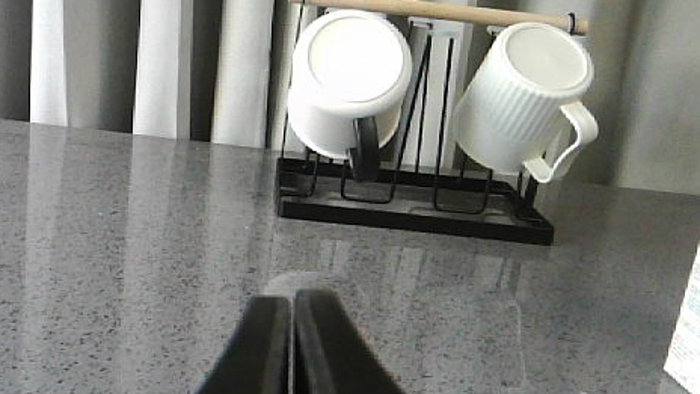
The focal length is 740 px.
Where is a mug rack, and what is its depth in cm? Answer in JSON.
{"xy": [474, 204], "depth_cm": 66.6}
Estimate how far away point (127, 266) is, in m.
0.47
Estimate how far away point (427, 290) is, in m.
0.49
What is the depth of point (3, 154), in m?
0.66
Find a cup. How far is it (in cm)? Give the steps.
Location: (534, 76)
Endpoints: (496, 169), (574, 40)
Apparent size = √((574 − 496)² + (169 − 40)²) = 151 px
True size ≈ 11.5 cm
Distance from the camera = focal length × true size ÷ apparent size = 740 × 11.5 ÷ 151 = 56.4 cm
